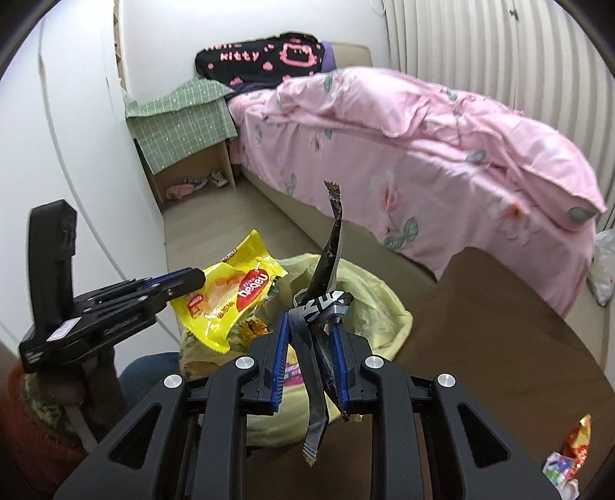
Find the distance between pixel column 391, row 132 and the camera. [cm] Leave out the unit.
40
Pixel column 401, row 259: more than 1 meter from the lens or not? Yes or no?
no
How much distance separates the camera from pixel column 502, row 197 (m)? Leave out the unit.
0.29
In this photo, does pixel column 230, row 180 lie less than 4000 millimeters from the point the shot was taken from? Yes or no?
yes
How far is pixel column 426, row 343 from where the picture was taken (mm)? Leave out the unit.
203
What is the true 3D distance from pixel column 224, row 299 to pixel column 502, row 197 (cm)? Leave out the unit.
43
